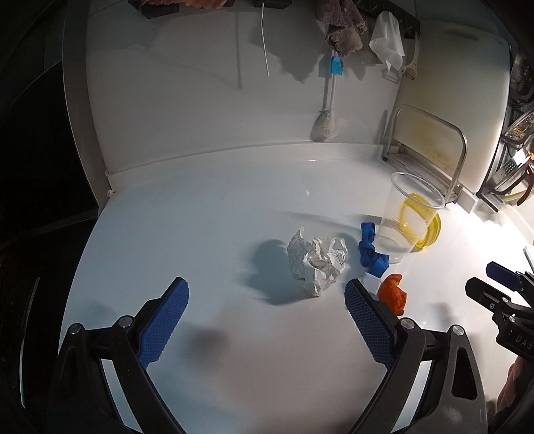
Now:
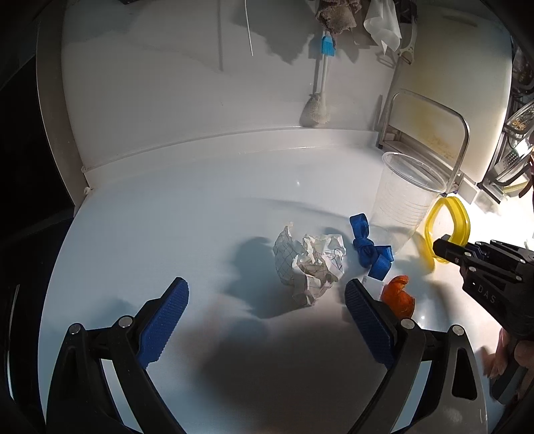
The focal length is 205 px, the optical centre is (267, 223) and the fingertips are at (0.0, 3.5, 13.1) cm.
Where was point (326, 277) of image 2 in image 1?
[330, 272]
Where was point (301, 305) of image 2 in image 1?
[310, 294]
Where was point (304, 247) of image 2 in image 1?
[313, 246]
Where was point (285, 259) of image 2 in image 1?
[297, 257]
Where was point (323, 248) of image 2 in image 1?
[329, 248]
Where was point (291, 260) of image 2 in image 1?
[302, 257]
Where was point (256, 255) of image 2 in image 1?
[272, 254]
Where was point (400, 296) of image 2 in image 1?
[393, 290]
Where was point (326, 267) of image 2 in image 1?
[330, 263]
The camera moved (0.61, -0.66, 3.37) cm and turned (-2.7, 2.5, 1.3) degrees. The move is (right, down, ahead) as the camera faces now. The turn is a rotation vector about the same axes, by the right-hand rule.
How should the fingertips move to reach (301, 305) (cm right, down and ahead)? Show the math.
Match in image 1: (310, 294)
Lens distortion: small
Without the rotation = (310, 294) rotated by (2.7, -2.5, -1.3) degrees = (302, 282)
Parallax in y = 282 - 305 = -23 px
Pixels from centre = 282 - 223 = 59 px
Depth = (focal length × move down - pixels from centre × move ahead) / parallax = (205 × (-0.66) - 59 × 3.37) / (-23) = (-135.3 - 198.83) / (-23) = -334.13 / (-23) = 14.5 cm
Right of the camera ≈ 2.6 cm
Down from the camera ≈ 6.2 cm
From the fingertips = (right, down, depth) - fingertips = (2.6, 6.2, 14.5) - (0.0, 3.5, 13.1) = (2.6, 2.7, 1.4) cm
Between the fingers? no
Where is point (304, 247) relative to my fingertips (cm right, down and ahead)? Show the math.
Match in image 1: (313, 246)
Lens distortion: too large to triangulate
Depth by eye ≈ 14.6 cm
Right of the camera = (x - centre x) × depth / focal length = (304 - 267) × 14.6 / 205 = 2.6 cm
Down from the camera = (y - centre y) × depth / focal length = (247 - 223) × 14.6 / 205 = 1.7 cm
From the fingertips = (right, down, depth) - fingertips = (2.6, 1.7, 14.6) - (0.0, 3.5, 13.1) = (2.6, -1.8, 1.5) cm
Between the fingers? no
